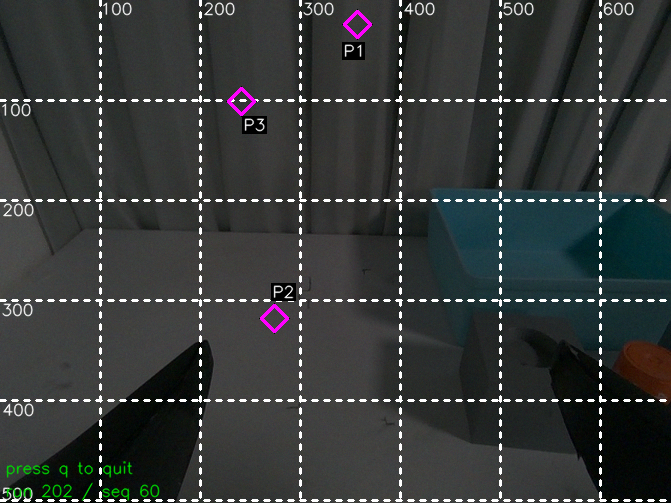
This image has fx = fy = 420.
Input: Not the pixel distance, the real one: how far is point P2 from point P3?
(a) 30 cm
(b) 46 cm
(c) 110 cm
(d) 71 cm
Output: a
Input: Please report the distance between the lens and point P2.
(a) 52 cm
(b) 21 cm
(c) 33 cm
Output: a
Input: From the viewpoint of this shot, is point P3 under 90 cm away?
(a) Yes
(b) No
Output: a
